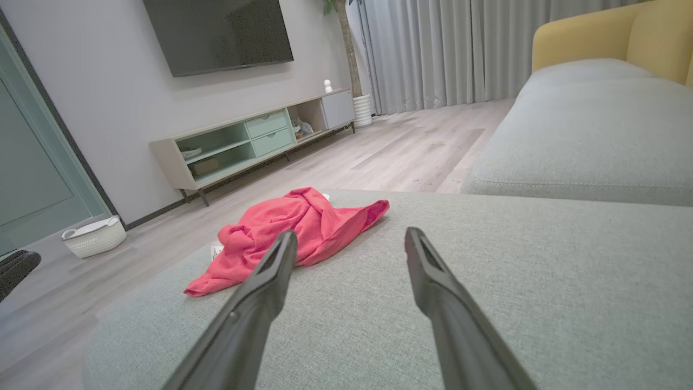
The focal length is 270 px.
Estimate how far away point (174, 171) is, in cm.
192.0
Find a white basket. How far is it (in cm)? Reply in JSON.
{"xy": [95, 236], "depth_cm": 154.0}
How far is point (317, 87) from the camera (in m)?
3.067
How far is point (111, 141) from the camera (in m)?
1.733
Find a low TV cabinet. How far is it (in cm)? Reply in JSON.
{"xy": [254, 140], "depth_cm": 213.8}
